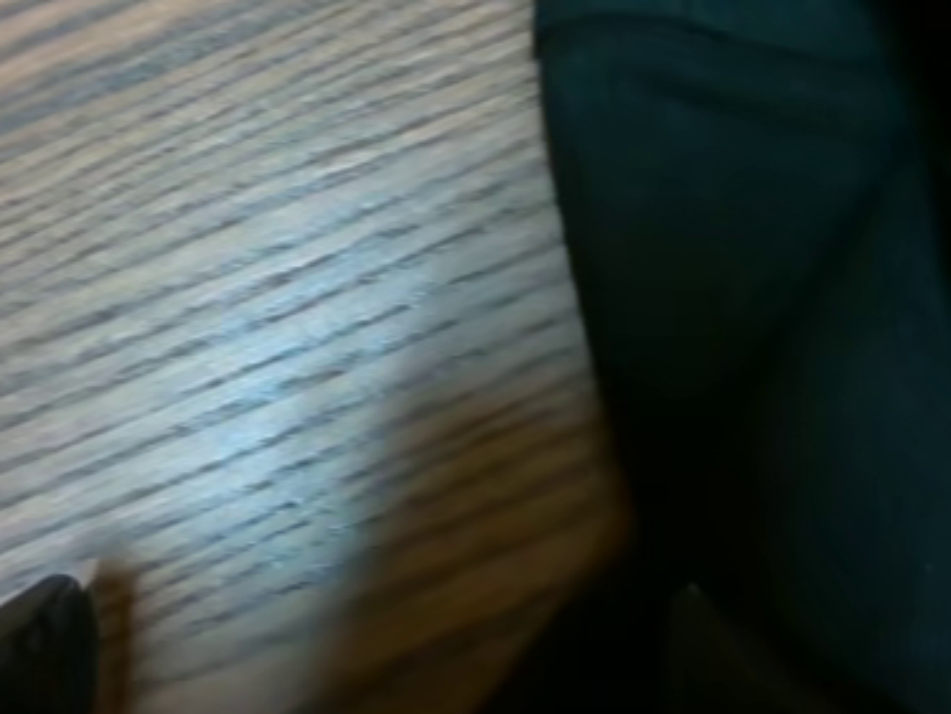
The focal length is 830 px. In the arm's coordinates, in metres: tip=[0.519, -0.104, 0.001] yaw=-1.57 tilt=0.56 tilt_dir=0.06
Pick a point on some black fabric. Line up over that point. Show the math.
Black fabric: at (868, 57)
Going straight down, the gripper lands at: (377, 611)
Offset right in the image: about 0.060 m
Offset up in the image: about 0.067 m
Image right, in the arm's axes = (cos(yaw), sin(yaw)) = (cos(-1.57), sin(-1.57)) = (0.001, -1.000)
Image up, in the arm's axes = (-sin(yaw), cos(yaw)) = (1.000, 0.001)
Move = offset right * image right + offset up * image up = 0.060 * (0.001, -1.000) + 0.067 * (1.000, 0.001) = (0.067, -0.060) m
New position = tip + move = (0.519, -0.104) + (0.067, -0.060) = (0.586, -0.164) m
Distance to move = sqrt(0.067^2 + (-0.060)^2) = 0.090 m
Lined up before moving (within 0.02 m)? 0.090 >= 0.02, so no
